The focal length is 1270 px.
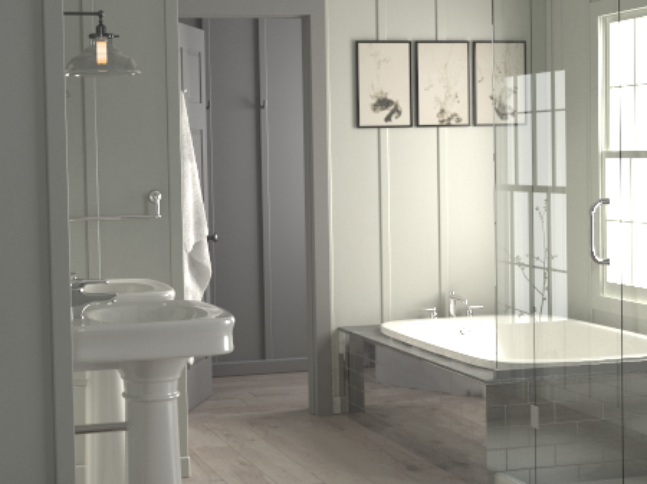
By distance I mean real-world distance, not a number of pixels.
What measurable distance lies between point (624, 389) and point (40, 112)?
2175 mm

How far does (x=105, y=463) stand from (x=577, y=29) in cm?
234

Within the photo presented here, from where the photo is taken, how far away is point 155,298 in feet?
15.1

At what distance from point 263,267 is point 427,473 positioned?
268 cm

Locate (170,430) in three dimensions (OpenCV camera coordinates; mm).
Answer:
(-486, 595, 4005)

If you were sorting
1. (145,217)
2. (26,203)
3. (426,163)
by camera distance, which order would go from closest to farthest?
1. (26,203)
2. (145,217)
3. (426,163)

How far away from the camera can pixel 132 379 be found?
3.96 meters

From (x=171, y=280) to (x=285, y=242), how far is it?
2660 mm

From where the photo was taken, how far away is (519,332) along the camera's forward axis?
16.5 feet

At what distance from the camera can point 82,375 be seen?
5.31m

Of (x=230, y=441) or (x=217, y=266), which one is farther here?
(x=217, y=266)

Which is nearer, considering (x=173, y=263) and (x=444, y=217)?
(x=173, y=263)

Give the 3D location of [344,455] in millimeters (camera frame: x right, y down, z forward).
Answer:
(89, 980, 5883)

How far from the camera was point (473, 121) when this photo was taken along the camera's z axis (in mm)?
6989

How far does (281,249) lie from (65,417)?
455 cm

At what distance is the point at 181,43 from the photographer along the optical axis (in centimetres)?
676

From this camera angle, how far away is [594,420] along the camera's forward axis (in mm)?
4563

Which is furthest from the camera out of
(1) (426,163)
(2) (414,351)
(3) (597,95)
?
(1) (426,163)

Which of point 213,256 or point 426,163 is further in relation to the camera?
point 213,256

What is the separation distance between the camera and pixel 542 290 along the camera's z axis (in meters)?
4.86

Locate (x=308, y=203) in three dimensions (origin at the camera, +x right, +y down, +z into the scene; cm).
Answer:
(-8, -21, 673)

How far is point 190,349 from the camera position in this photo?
3.81 m

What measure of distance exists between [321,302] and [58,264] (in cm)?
333
